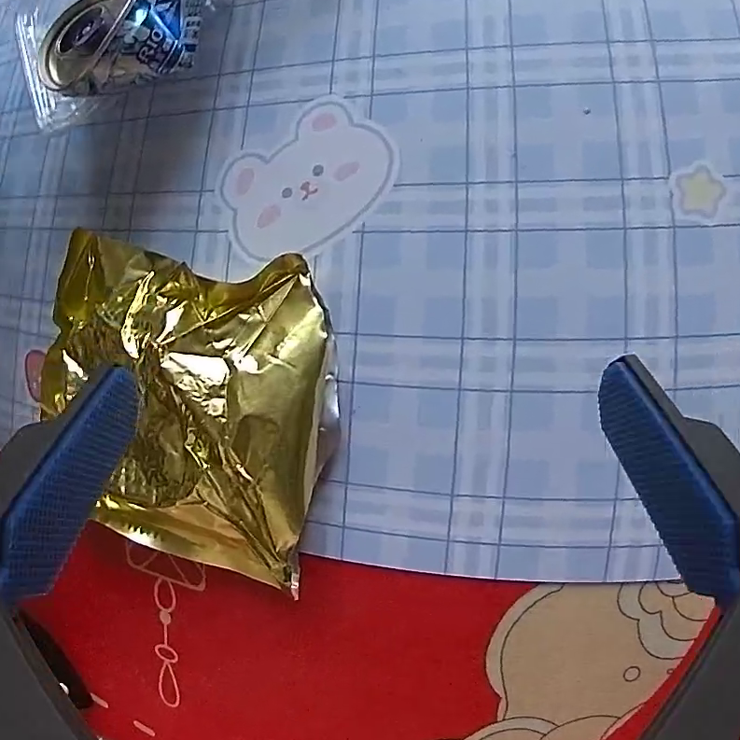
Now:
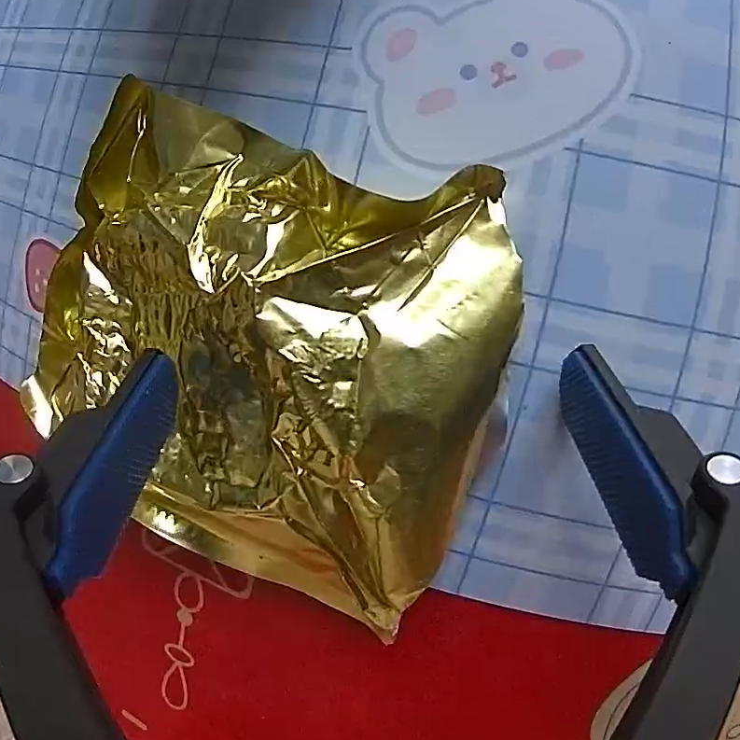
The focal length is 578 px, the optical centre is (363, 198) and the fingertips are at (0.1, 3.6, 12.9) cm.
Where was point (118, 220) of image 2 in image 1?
[81, 325]
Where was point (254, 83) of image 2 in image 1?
[158, 222]
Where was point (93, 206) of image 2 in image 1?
[65, 319]
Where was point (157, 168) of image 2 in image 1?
[102, 288]
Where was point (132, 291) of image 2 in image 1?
[94, 370]
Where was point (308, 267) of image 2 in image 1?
[188, 331]
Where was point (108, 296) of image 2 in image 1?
[81, 377]
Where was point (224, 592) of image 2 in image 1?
[187, 588]
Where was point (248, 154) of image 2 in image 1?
[156, 270]
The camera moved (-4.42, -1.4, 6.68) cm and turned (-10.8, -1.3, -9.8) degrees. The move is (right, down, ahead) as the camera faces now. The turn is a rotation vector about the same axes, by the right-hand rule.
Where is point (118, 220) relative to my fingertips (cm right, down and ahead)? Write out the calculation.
Match in image 1: (81, 325)
Lens distortion: too large to triangulate
Estimated depth: about 14.0 cm
Right of the camera: about -6.4 cm
Down from the camera: about 0.6 cm
Offset = (right, down, depth) - fingertips = (-6.4, 0.6, 14.0) - (0.1, 3.6, 12.9) = (-6.5, -3.0, 1.1) cm
Between the fingers? no
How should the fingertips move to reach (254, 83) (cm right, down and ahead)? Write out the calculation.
Match in image 1: (158, 222)
Lens distortion: too large to triangulate
Estimated depth: about 15.4 cm
Right of the camera = (x - centre x) * depth / focal length = (254 - 363) * 15.4 / 578 = -2.9 cm
Down from the camera = (y - centre y) * depth / focal length = (83 - 198) * 15.4 / 578 = -3.1 cm
Offset = (right, down, depth) - fingertips = (-2.9, -3.1, 15.4) - (0.1, 3.6, 12.9) = (-3.0, -6.7, 2.5) cm
Between the fingers? no
